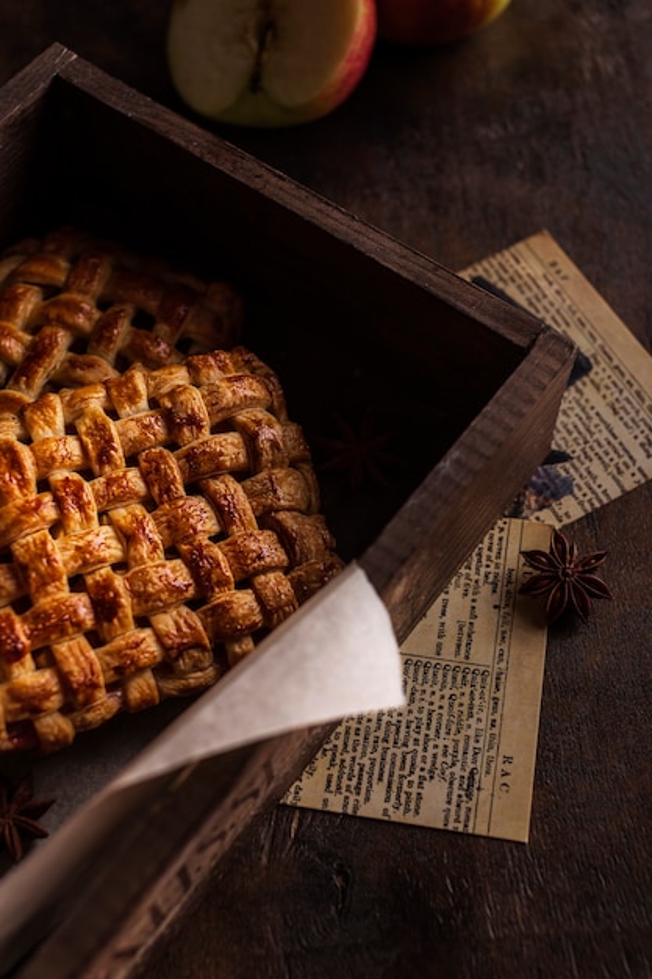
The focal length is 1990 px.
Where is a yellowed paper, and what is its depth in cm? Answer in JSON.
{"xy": [451, 710], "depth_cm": 59.8}
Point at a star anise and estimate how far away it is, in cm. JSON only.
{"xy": [565, 577], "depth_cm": 60.9}
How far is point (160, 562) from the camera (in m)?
0.56
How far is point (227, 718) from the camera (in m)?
0.50
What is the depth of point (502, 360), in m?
0.57
